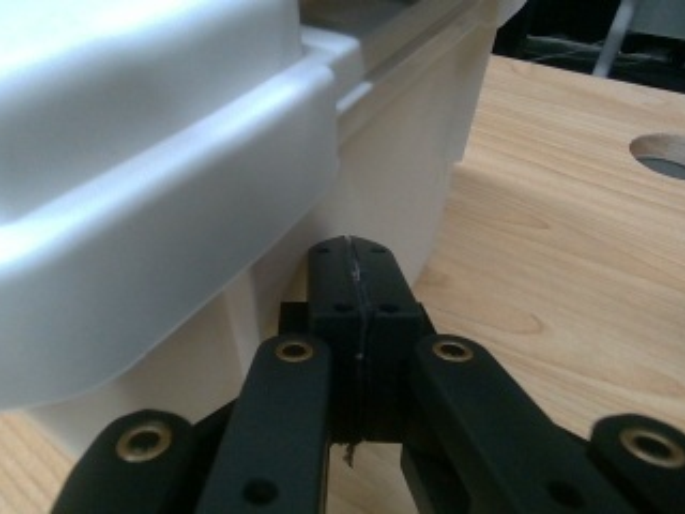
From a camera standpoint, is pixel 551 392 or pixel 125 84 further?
pixel 551 392

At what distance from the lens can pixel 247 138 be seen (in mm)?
63

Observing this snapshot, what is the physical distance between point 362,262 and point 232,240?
0.034 metres

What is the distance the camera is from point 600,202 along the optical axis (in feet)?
0.832

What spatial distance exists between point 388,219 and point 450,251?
81mm

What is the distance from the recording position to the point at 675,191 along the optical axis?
26.1cm

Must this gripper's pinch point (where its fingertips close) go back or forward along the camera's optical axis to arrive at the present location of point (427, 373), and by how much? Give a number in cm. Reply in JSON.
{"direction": "back", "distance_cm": 4.5}

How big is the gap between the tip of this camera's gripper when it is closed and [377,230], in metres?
0.039

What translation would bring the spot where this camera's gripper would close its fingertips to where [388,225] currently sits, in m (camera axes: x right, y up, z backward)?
(0.017, 0.017, -0.044)

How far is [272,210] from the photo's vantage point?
7.3cm

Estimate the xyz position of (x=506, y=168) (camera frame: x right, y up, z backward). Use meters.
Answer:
(0.093, 0.051, -0.275)

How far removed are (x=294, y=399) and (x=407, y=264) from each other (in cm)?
13.6

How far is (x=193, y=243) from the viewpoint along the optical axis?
0.060 m

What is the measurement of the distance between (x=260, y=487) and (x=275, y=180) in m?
0.042

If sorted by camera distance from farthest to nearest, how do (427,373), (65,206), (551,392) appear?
(551,392), (427,373), (65,206)

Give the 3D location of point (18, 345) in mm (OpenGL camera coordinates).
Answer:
(-34, -9, -46)

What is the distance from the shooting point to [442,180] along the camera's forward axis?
0.195 metres

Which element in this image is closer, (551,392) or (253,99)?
(253,99)

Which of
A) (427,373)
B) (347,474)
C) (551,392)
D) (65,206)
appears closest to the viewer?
(65,206)

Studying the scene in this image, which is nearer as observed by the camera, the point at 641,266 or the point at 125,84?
the point at 125,84

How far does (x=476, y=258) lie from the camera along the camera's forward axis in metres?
0.222

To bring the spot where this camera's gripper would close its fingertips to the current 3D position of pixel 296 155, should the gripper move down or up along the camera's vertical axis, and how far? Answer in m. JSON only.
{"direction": "up", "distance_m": 0.022}

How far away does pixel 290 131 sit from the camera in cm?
7.0

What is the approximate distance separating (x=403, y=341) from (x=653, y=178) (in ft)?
0.840

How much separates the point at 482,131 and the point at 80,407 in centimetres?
28.6

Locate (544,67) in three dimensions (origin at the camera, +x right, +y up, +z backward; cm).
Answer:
(15.4, 14.5, -37.0)

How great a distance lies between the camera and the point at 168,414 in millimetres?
59
